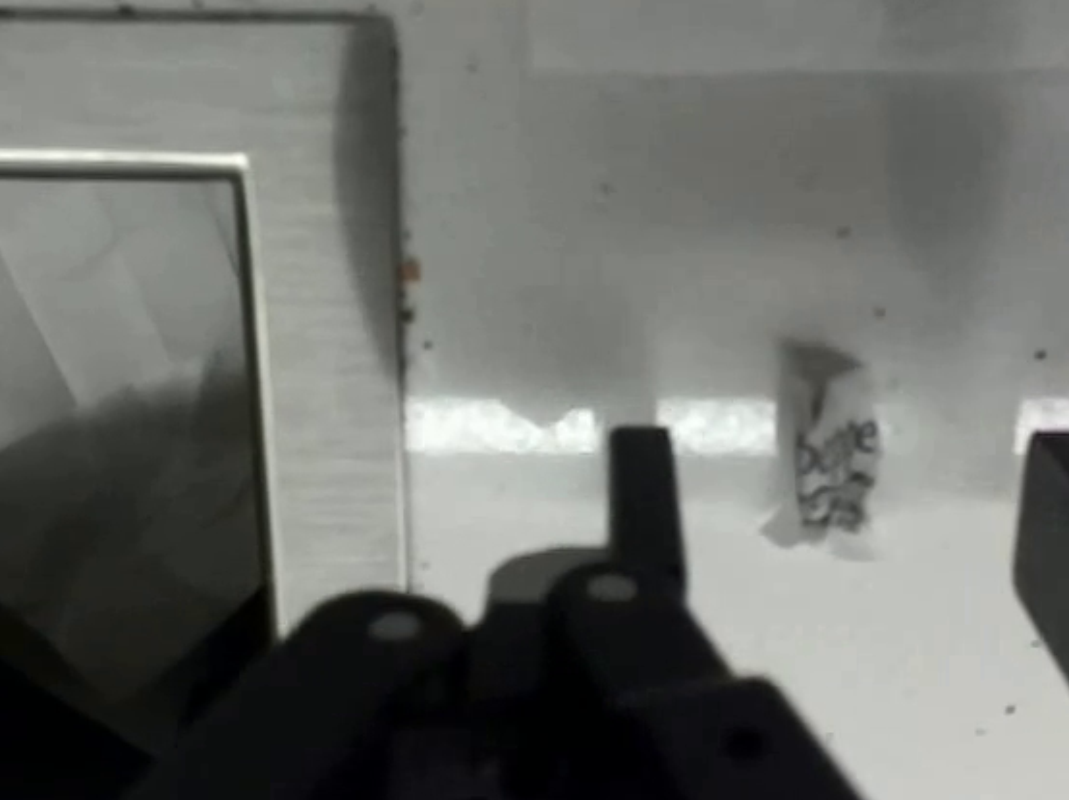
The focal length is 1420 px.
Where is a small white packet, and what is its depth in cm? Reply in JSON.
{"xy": [836, 459], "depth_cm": 18.1}
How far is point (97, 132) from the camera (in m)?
0.162
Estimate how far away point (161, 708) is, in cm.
42.5
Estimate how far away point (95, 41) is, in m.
0.159
